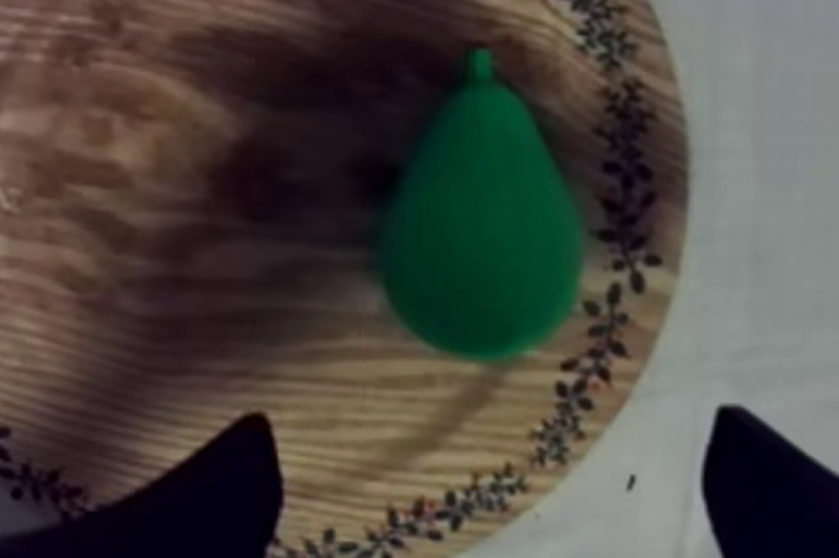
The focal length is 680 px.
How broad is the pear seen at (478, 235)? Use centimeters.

5.6

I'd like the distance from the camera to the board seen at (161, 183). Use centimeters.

19.6

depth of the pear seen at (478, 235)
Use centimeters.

17.9

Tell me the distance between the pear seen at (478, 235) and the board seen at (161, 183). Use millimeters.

109

